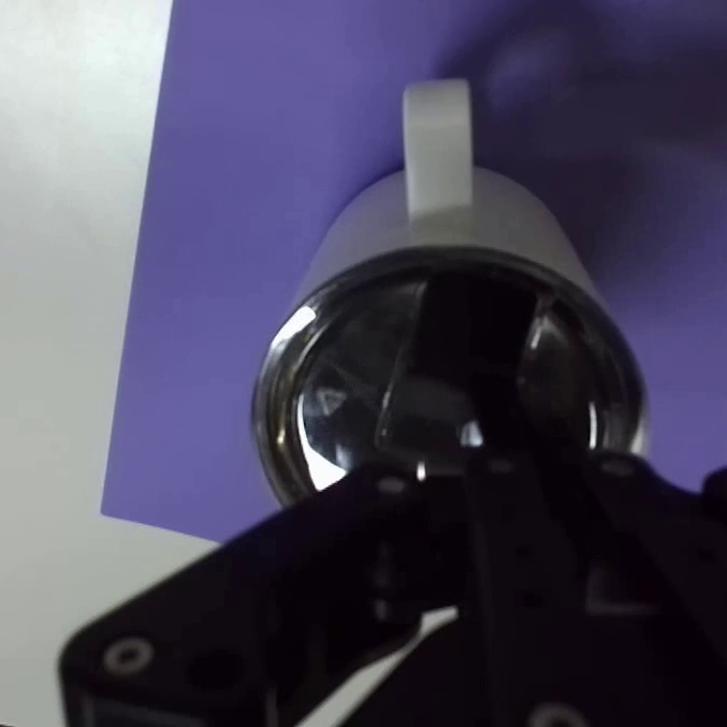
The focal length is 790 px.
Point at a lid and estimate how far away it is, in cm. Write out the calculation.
Pixel: (445, 331)
Endpoints: (256, 390), (619, 334)
Size in pixels = sqrt((619 - 256)^2 + (390 - 334)^2) = 367 px
True size: about 8.0 cm
Depth = focal length * true size / size in pixels = 790 * 8.0 / 367 = 17.2 cm
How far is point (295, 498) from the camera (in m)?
0.18
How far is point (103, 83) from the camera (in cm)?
24.1
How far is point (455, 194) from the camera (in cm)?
17.9
